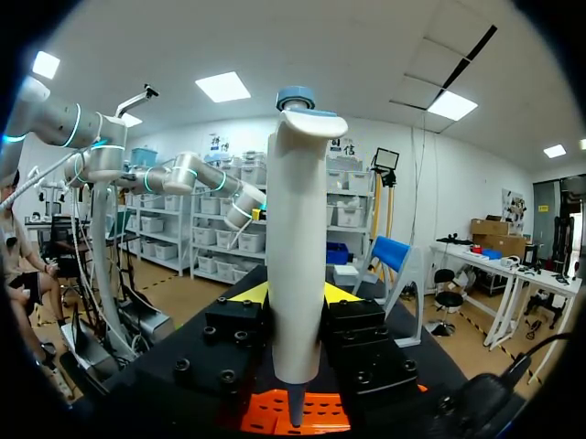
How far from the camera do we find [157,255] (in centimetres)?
258.8

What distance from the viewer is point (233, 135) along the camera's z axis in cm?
291.6

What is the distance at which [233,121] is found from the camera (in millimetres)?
2924

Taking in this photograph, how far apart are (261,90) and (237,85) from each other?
33.2 cm

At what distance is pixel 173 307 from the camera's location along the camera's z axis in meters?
1.54

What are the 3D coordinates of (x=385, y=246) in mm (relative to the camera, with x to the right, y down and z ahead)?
(266, 100, 537)

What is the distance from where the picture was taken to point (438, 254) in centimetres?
246.1

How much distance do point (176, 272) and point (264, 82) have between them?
300.1 centimetres

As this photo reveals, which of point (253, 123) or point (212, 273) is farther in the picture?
point (253, 123)

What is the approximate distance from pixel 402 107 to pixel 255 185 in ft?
7.45

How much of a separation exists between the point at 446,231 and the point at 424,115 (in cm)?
186.8

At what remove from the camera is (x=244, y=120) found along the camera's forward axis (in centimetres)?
289.8

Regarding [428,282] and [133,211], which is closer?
[428,282]

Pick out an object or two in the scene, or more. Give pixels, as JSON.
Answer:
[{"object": "pipette", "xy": [298, 265]}]

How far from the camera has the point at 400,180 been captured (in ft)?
8.44

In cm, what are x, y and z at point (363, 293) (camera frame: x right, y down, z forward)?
(29.0, 34.6, 75.3)

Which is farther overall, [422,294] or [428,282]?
[428,282]

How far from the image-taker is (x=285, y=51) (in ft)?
4.61
